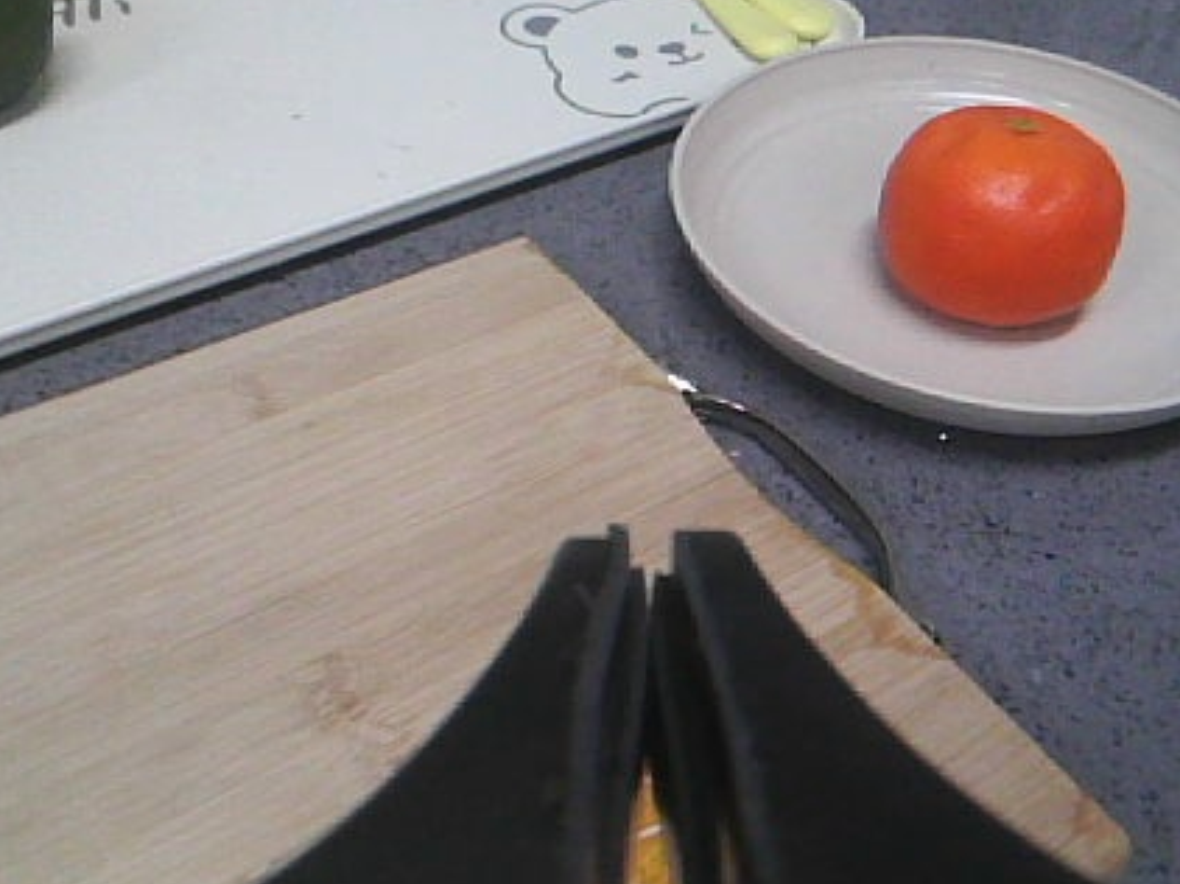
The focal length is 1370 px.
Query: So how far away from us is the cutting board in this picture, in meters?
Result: 0.302 m
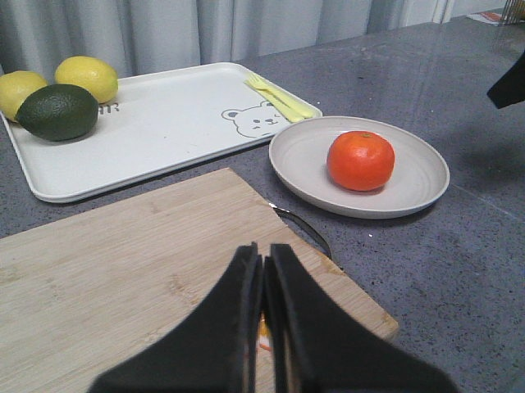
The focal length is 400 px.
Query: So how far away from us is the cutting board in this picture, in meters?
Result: 0.310 m
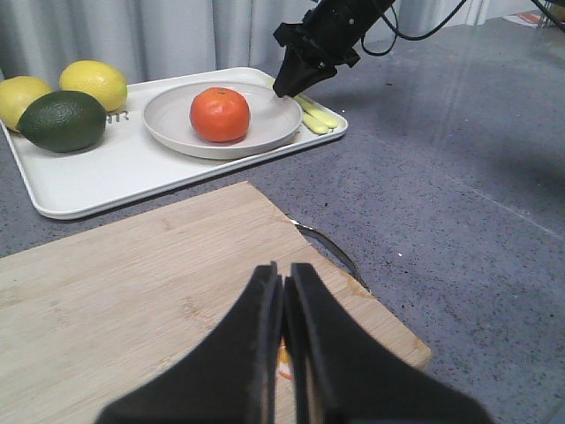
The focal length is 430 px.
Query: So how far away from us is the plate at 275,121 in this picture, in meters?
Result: 0.587 m
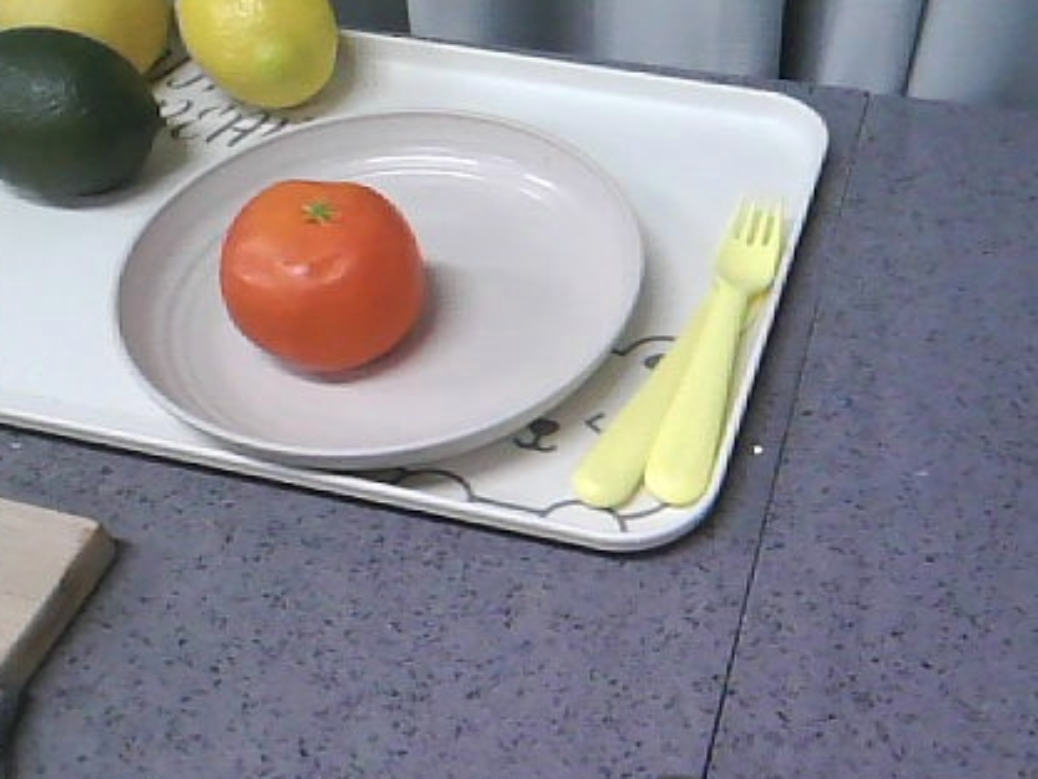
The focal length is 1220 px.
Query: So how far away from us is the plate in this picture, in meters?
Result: 0.524 m
